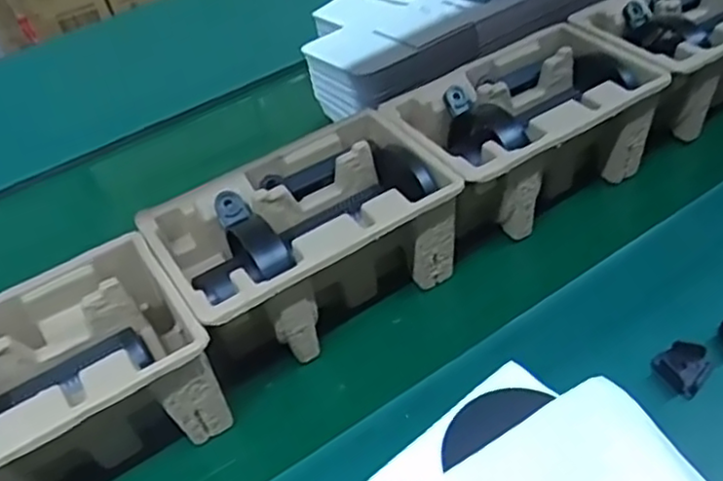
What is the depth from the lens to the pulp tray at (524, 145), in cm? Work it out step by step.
Opposite edges: (457, 205), (670, 80)
Actual span across the view: about 23.1 cm
Apparent span = sqrt((670 - 457)^2 + (205 - 80)^2) = 247 px
Focal length: about 680 px
Depth = focal length * actual span / apparent span = 680 * 23.1 / 247 = 63.6 cm
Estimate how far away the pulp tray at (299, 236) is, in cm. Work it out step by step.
Opposite edges: (190, 308), (464, 181)
Actual span across the view: about 25.2 cm
Apparent span = sqrt((464 - 190)^2 + (308 - 181)^2) = 302 px
Depth = focal length * actual span / apparent span = 680 * 25.2 / 302 = 56.7 cm
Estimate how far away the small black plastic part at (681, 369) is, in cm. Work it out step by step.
Opposite edges: (655, 355), (695, 395)
Actual span across the view: about 4.1 cm
Apparent span = sqrt((695 - 655)^2 + (395 - 355)^2) = 57 px
Depth = focal length * actual span / apparent span = 680 * 4.1 / 57 = 48.9 cm
